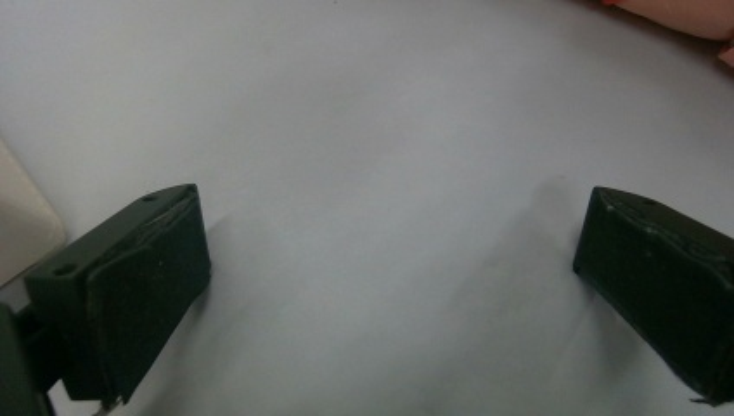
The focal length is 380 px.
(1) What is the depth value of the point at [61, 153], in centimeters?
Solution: 10.8 centimeters
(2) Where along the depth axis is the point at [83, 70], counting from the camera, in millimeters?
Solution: 120 millimeters
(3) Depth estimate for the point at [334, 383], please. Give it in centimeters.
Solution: 8.5 centimeters
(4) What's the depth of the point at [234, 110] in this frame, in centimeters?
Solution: 11.5 centimeters
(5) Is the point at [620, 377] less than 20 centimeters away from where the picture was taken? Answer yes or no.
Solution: Yes
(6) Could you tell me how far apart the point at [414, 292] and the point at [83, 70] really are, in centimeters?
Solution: 12.5 centimeters
